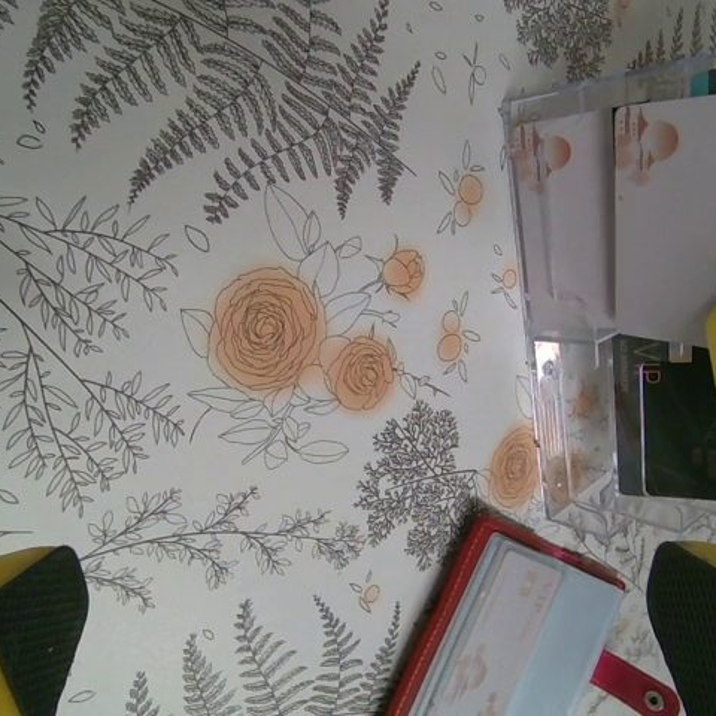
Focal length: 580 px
### What side-to-side motion aligns the claw with the dark card at (677,433)?
14.1 cm to the right

### Range to the dark card at (677,433)?
about 25.6 cm

